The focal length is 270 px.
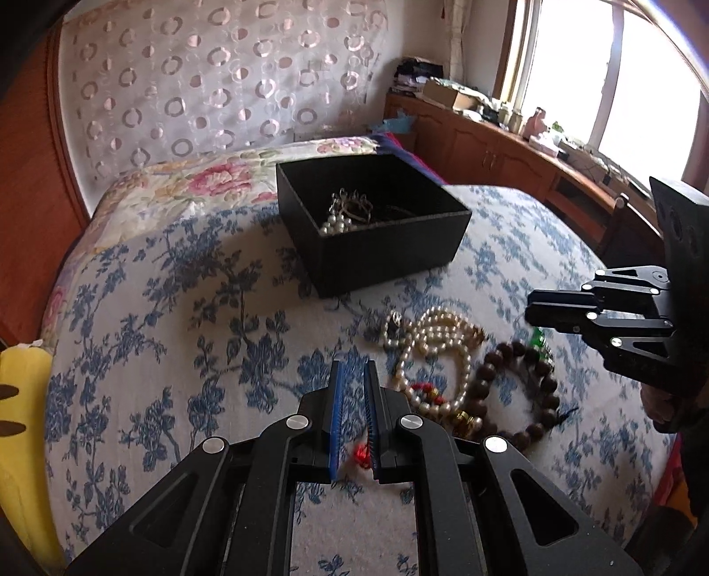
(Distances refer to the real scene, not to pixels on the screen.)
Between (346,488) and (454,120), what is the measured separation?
181.0 centimetres

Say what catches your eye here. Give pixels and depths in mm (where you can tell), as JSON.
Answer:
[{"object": "black open box", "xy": [390, 262], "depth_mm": 195}, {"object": "pearl necklace", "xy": [443, 337]}, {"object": "flowered pillow", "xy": [200, 177], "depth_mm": 908}, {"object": "yellow cushion", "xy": [22, 399]}, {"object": "brown bead bracelet", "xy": [485, 375]}, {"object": "silvery chain", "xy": [537, 338]}]

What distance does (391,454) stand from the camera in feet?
0.225

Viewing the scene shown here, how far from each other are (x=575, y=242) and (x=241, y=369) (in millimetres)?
465

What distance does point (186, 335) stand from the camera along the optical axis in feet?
0.535

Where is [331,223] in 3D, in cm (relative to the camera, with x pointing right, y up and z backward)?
(-2.0, 6.7, -22.7)

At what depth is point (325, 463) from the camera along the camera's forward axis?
6.5cm

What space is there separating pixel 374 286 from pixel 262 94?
1.957m

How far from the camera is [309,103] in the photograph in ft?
5.182

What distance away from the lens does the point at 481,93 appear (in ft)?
4.562

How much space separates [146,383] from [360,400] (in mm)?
141

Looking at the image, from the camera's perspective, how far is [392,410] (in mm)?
87

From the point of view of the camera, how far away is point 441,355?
0.175m

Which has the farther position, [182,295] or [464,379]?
[182,295]

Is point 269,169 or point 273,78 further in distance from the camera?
point 273,78

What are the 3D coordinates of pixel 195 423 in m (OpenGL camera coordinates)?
(-0.092, -0.071, -0.127)

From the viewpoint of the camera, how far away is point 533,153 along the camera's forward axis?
3.181 ft
